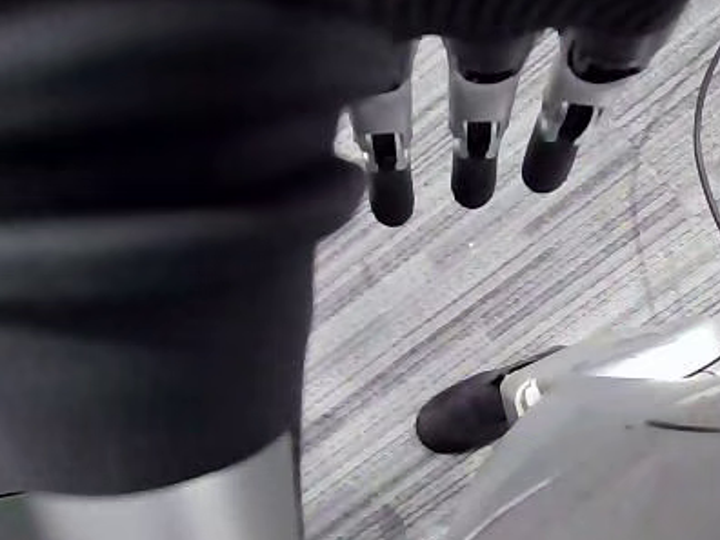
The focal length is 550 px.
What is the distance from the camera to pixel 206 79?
0.051 m

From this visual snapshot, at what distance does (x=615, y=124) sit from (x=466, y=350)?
291 mm

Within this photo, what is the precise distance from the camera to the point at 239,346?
6.5 centimetres

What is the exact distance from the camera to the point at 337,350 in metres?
0.647

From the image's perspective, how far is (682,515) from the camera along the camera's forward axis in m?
0.109

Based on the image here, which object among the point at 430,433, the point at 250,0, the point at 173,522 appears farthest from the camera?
the point at 430,433

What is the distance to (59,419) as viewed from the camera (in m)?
0.062

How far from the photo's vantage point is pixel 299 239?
0.208 feet

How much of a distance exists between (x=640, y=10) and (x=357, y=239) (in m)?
0.601

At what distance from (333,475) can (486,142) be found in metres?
0.527

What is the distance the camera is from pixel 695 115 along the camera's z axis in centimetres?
56.7

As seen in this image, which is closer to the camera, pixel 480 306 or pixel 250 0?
pixel 250 0

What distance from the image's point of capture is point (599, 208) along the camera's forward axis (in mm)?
581

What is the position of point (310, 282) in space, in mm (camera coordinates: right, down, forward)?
(-6, 2, 73)

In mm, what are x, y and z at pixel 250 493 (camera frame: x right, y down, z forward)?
(-15, 30, 73)

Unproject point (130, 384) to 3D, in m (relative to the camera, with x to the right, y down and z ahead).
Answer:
(-0.025, 0.013, 0.061)

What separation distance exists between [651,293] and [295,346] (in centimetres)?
56.5

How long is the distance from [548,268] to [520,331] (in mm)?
75

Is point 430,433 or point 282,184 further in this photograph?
point 430,433

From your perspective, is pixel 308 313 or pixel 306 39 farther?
pixel 308 313

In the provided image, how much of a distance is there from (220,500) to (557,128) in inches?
5.17

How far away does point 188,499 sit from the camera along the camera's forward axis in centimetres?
6.9

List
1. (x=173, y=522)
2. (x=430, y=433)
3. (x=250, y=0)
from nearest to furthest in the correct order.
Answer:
(x=250, y=0), (x=173, y=522), (x=430, y=433)
